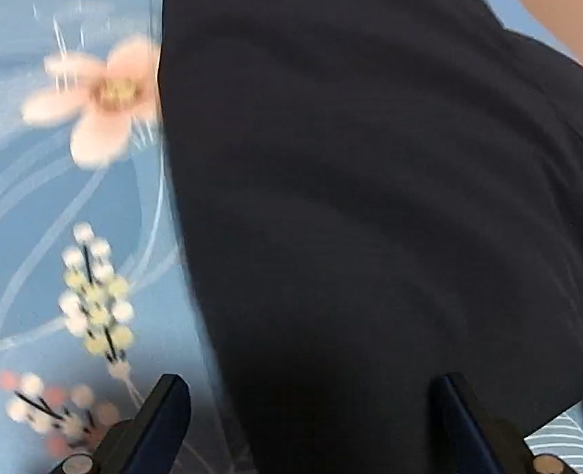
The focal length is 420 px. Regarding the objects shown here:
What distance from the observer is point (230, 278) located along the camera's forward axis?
12.4 cm

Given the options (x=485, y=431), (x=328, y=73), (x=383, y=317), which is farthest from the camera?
(x=328, y=73)

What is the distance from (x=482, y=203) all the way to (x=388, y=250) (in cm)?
4.7

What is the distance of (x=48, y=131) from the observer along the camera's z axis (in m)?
0.170

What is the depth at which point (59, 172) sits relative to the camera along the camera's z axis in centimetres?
15.8

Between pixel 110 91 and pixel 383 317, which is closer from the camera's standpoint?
pixel 383 317

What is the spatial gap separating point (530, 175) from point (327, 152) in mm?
90

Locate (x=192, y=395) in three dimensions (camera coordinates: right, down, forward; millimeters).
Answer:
(-32, 49, 124)

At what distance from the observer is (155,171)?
17.0cm

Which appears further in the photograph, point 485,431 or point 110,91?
point 110,91

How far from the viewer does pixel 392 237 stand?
0.424ft

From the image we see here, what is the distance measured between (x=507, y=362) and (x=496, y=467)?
2.55 inches

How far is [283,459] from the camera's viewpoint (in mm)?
105

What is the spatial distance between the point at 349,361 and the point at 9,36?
279mm

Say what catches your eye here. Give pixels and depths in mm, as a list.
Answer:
- dark navy garment (370, 182): 137 mm

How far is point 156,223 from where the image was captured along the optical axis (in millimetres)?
156

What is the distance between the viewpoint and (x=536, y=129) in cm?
16.5

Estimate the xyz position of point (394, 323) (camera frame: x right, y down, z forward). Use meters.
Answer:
(0.029, 0.024, 0.114)
